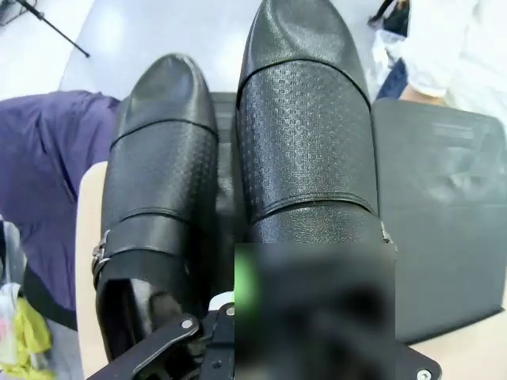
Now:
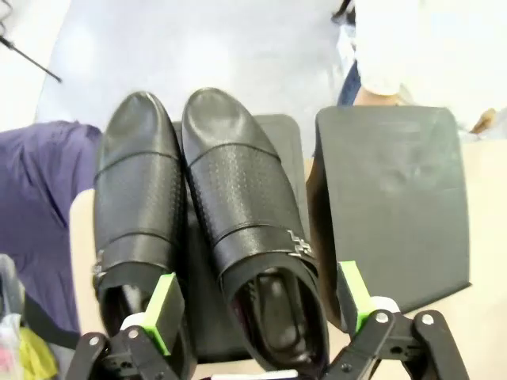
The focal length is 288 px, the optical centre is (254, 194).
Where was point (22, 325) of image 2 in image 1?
[20, 296]
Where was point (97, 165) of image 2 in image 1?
[117, 131]
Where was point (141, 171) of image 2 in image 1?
[168, 140]
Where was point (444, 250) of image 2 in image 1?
[481, 270]
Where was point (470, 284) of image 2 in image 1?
[502, 310]
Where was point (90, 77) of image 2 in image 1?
[119, 54]
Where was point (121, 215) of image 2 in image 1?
[138, 190]
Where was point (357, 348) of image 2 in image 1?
on the gripper
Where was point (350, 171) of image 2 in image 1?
[401, 171]
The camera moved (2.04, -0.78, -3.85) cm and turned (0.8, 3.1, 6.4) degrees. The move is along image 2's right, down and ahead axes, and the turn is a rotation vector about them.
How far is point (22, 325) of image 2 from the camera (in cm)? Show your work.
Match in image 1: (20, 296)
Lens distortion: too large to triangulate
Estimated depth ≈ 95.5 cm
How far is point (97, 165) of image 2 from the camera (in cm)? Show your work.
Match in image 1: (117, 131)
Lens distortion: too large to triangulate
Estimated depth ≈ 24.5 cm
